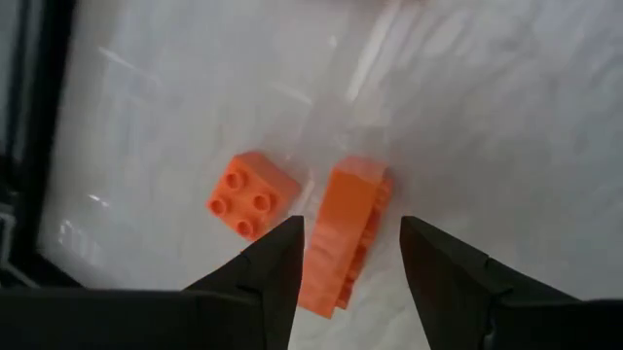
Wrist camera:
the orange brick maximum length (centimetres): 7
